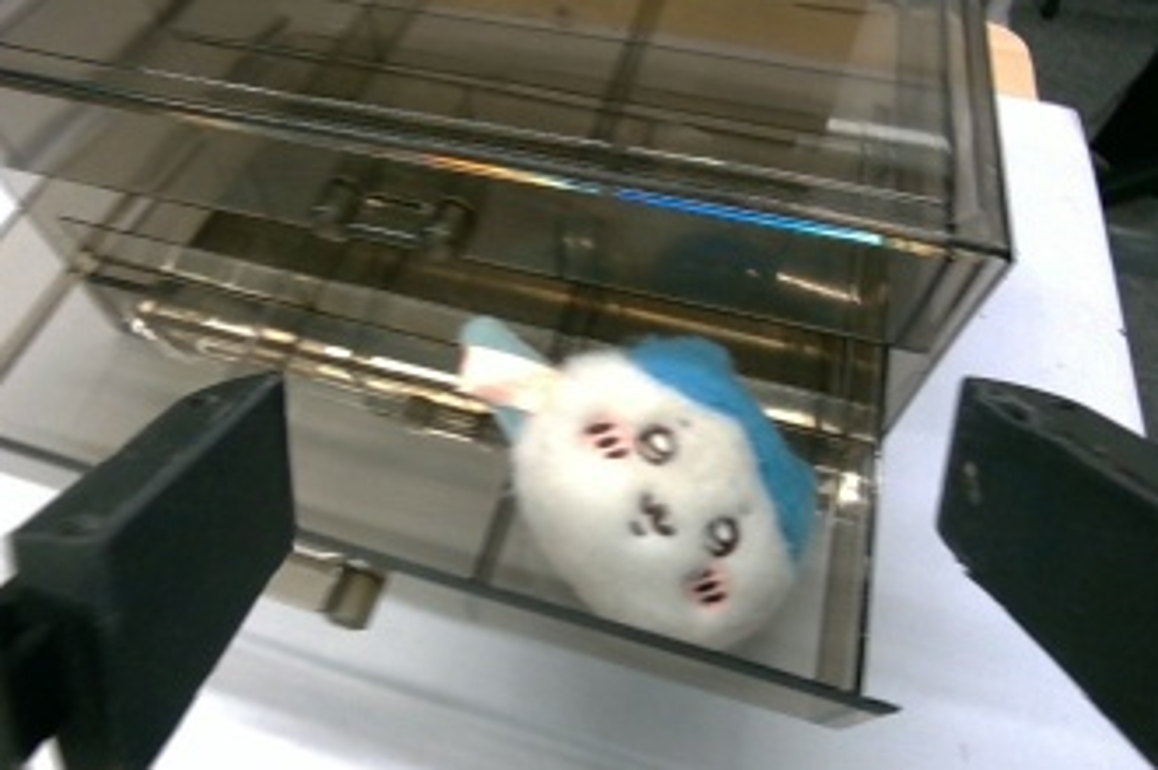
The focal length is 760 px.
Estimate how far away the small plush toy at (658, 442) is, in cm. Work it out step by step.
Physical size ≈ 5.1 cm
Edges: (533, 534), (737, 386)
Apparent size = √((737 - 533)² + (534 - 386)²) = 252 px
Distance = focal length · physical size / apparent size = 760 · 5.1 / 252 = 15.4 cm
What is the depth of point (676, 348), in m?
0.16
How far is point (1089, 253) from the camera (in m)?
0.28
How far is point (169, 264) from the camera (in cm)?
25.5
